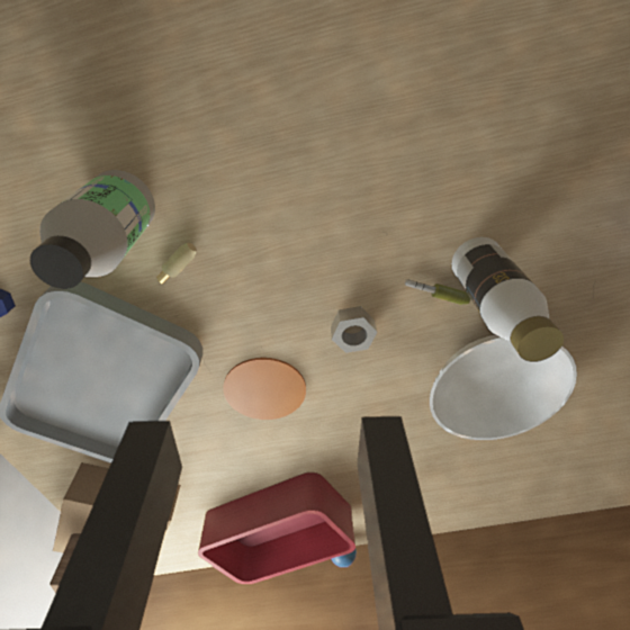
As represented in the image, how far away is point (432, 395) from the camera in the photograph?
16.90 inches

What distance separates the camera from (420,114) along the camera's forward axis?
12.50 inches

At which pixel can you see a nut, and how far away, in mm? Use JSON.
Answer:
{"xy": [353, 338], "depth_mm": 425}

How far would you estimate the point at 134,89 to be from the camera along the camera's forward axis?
0.995 ft

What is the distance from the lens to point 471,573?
0.676 m

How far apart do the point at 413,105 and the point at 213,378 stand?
1.065ft

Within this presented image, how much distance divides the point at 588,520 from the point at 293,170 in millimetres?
745

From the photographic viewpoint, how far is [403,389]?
47.8 cm

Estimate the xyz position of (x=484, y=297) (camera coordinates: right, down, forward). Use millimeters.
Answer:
(128, -13, 321)

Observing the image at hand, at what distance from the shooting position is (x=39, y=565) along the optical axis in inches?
23.93

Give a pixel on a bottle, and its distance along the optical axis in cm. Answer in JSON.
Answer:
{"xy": [92, 230], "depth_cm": 26.8}

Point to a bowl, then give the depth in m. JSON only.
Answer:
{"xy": [498, 390], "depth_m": 0.477}

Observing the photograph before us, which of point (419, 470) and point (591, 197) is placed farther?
point (419, 470)

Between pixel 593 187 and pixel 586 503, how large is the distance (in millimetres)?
491

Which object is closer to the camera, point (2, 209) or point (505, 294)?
point (505, 294)

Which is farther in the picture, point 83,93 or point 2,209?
point 2,209

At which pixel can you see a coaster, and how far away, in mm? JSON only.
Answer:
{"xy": [264, 388], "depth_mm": 466}

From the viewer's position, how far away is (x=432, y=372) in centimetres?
46.5

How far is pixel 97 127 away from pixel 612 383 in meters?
0.569

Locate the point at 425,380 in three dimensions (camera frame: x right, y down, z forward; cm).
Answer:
(12.3, 7.3, 47.1)

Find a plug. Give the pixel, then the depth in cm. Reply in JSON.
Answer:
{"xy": [177, 262], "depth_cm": 36.5}

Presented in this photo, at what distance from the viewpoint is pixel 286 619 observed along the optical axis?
26.88 inches

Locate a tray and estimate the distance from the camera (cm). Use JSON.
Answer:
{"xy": [96, 370], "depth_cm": 44.6}
